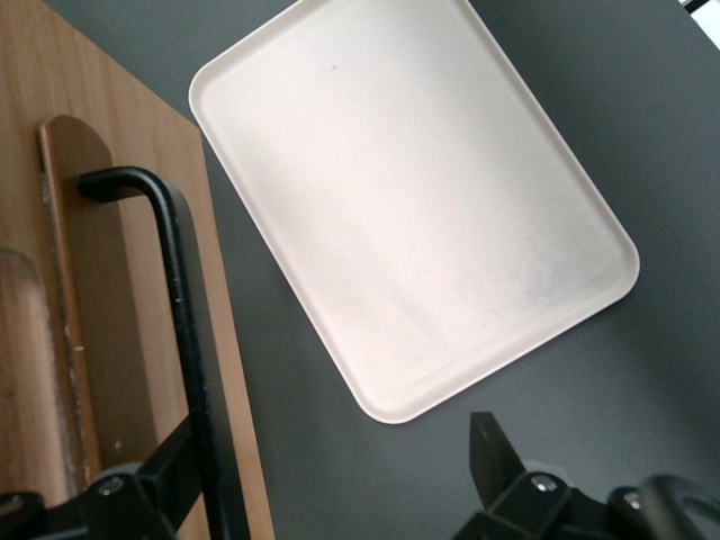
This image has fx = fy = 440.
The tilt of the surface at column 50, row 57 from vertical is 0 deg.
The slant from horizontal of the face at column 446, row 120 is 0 deg.
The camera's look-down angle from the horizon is 81 deg.
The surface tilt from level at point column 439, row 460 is 0 deg.
